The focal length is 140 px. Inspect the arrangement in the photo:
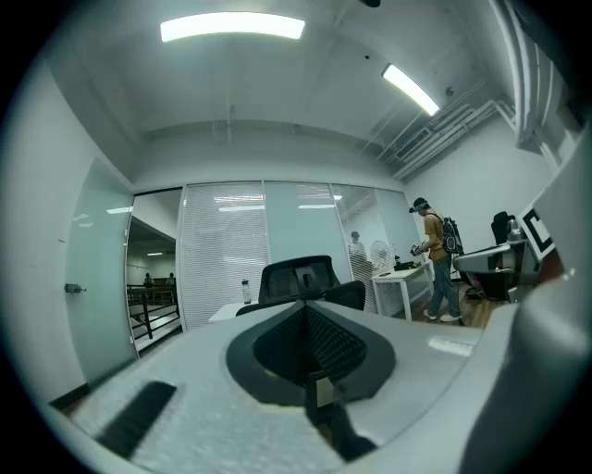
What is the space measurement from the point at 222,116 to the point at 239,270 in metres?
2.183

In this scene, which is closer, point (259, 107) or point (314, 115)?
point (259, 107)

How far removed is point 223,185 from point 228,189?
4.00 inches

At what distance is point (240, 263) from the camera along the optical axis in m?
1.527

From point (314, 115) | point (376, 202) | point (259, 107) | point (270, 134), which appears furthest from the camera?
point (376, 202)

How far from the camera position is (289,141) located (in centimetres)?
220.0

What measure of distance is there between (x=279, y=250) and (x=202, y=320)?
4.018ft

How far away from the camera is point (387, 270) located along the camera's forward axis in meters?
2.063

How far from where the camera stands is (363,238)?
208.5 cm

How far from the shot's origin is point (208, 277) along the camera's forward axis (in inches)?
54.40

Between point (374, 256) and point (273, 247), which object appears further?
point (374, 256)

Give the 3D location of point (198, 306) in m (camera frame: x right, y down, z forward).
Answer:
(-1.106, 0.792, 1.257)

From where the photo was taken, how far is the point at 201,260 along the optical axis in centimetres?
140.0

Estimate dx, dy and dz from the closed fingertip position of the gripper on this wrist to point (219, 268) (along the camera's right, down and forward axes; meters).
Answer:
(-0.899, 0.326, 1.333)

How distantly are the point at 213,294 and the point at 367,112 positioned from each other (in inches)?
140.70

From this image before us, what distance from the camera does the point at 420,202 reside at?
57.29 inches

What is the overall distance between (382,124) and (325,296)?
3.249 m

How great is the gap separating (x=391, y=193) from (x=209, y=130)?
3.728 metres

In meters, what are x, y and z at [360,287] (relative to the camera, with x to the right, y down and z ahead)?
(0.248, 0.208, 0.513)

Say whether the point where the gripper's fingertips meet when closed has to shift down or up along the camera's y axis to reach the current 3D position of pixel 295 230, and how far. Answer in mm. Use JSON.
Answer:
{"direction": "up", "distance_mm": 126}

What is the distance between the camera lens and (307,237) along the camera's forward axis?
1.828 m

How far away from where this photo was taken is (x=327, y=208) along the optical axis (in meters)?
2.037

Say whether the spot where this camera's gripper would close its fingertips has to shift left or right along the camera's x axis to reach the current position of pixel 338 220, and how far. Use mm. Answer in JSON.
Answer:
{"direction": "right", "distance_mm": 586}

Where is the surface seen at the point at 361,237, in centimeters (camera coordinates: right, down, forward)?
(98.5, 2.9, 207.6)

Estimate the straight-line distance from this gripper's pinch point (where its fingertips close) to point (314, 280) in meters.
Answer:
0.343

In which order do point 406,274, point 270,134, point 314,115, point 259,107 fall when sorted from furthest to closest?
1. point 270,134
2. point 314,115
3. point 259,107
4. point 406,274

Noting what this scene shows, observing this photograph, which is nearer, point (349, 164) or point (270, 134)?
point (270, 134)
